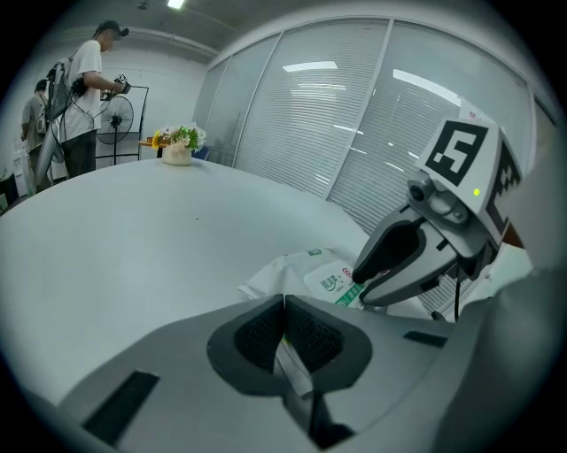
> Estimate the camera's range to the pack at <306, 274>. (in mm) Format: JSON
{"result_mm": 150}
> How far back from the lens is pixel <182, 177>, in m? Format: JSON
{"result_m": 0.346}
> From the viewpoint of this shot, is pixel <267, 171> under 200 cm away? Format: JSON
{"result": true}
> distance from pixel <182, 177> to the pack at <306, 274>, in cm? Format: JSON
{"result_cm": 45.2}
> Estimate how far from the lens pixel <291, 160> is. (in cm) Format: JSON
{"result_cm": 98.9}
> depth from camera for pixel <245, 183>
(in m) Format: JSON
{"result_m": 0.498}
